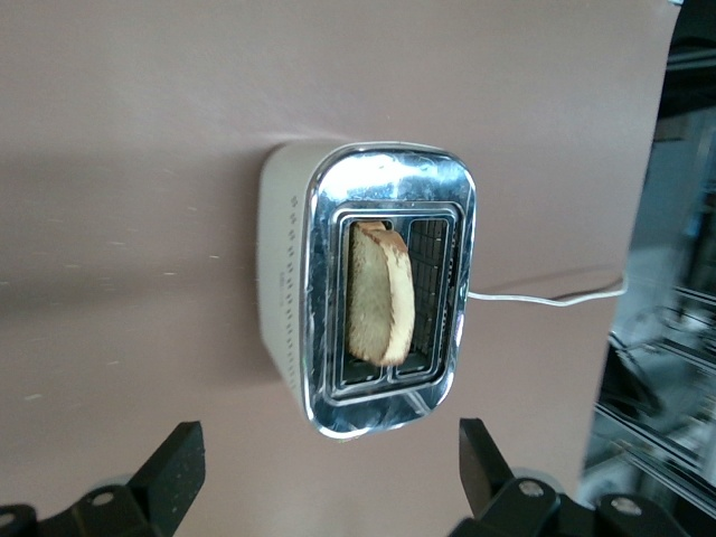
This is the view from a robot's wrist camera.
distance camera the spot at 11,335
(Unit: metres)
0.402 metres
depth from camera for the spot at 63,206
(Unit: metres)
0.392 metres
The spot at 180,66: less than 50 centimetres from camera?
Yes
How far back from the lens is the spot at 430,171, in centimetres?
33.2 centimetres
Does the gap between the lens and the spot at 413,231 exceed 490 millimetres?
No
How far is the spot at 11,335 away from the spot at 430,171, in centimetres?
41.0 centimetres
